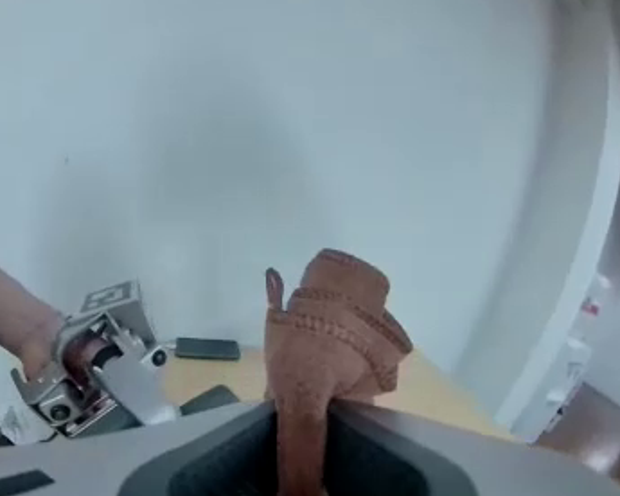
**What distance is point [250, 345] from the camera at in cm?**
~68.9 centimetres

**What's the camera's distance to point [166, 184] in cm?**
~51.8 centimetres

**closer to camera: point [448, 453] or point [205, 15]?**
point [448, 453]

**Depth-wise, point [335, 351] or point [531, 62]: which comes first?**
point [335, 351]

